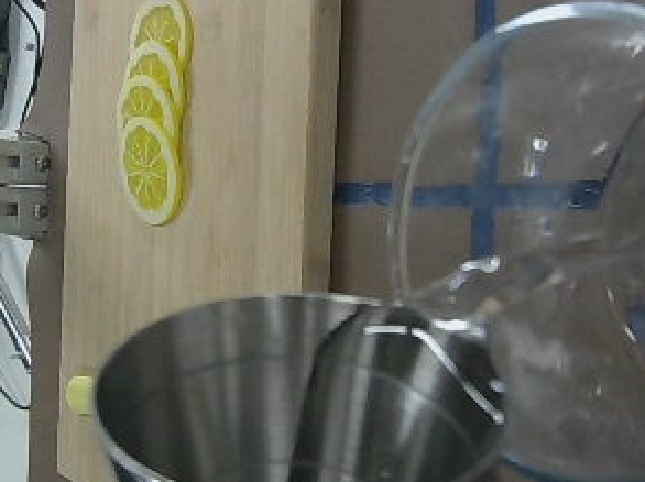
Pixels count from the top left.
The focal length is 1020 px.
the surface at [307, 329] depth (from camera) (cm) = 20.2
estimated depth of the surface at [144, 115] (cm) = 53.9
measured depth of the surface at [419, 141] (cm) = 15.7
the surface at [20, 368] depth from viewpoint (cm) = 96.2
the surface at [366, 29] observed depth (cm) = 44.9
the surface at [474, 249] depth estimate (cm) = 17.8
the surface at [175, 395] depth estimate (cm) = 19.6
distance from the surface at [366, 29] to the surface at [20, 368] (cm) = 63.5
